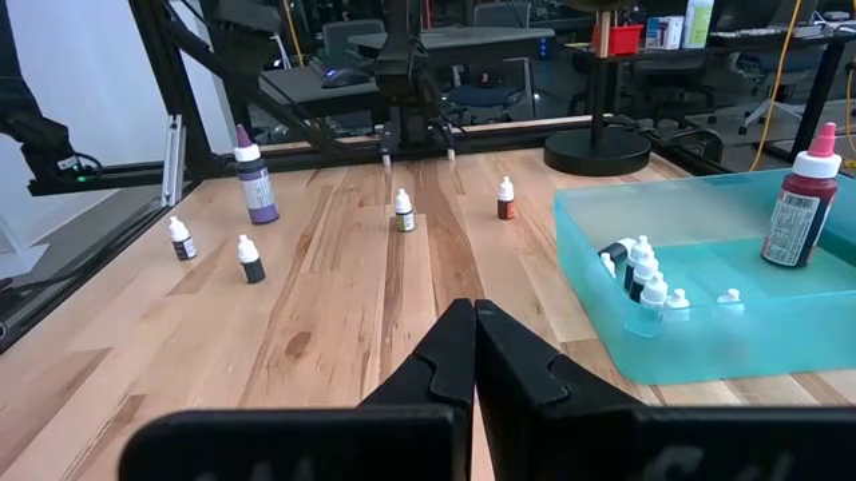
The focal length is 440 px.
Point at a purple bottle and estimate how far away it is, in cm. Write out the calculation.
Position in the image: (250, 167)
Edges: (238, 126), (267, 222)
Size in the image = √((267 - 238)² + (222 - 126)²) = 100 px
Actual size ≈ 12.1 cm
Distance = focal length × actual size / size in the image = 440 × 12.1 / 100 = 53.2 cm
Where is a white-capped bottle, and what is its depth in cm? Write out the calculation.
Position in the image: (179, 234)
Edges: (174, 217), (188, 259)
Size in the image = √((188 - 174)² + (259 - 217)²) = 44 px
Actual size ≈ 4.8 cm
Distance = focal length × actual size / size in the image = 440 × 4.8 / 44 = 48.0 cm
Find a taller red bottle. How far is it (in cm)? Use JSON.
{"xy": [809, 186], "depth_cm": 34.1}
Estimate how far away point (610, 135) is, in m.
0.680
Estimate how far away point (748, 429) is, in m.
0.035
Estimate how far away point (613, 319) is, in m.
0.284
